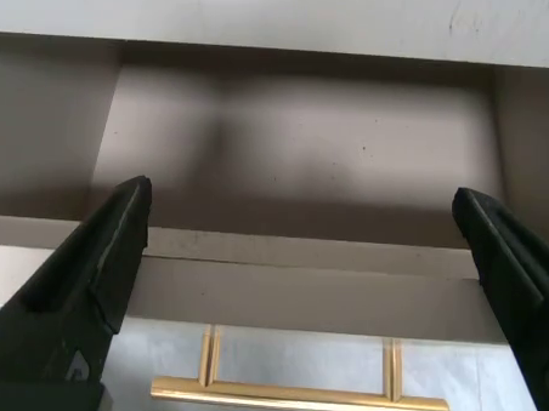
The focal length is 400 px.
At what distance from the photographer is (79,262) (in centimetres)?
9.1

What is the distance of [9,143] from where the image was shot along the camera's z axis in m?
0.208

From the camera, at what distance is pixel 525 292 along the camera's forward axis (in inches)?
3.63

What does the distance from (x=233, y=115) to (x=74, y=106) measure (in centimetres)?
12.6

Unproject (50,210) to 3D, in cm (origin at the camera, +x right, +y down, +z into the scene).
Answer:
(-14.0, 0.3, 24.8)

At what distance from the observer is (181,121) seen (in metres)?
0.338

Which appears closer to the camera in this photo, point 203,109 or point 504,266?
point 504,266

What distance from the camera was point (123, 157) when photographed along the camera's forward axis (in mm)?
315

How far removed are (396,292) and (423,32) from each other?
87mm

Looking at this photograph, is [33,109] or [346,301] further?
[33,109]

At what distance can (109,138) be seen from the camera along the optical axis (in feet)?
1.045

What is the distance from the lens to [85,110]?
28.2cm

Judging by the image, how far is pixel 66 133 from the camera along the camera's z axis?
0.852 ft

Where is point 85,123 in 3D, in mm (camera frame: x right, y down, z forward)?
(-135, -59, 284)

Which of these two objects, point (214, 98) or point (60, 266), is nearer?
point (60, 266)

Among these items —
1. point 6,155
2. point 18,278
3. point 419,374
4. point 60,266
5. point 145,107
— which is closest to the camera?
point 60,266

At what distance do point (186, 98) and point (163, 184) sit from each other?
3.36 inches

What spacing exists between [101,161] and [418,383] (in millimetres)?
527

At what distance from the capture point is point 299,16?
0.415ft

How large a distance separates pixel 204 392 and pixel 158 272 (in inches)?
6.61

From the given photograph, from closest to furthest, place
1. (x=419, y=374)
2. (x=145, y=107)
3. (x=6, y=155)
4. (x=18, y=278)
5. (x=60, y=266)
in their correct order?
1. (x=60, y=266)
2. (x=18, y=278)
3. (x=6, y=155)
4. (x=145, y=107)
5. (x=419, y=374)

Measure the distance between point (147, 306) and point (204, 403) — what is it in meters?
0.171

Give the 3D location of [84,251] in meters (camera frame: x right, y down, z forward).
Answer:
(-0.045, 0.011, 0.094)
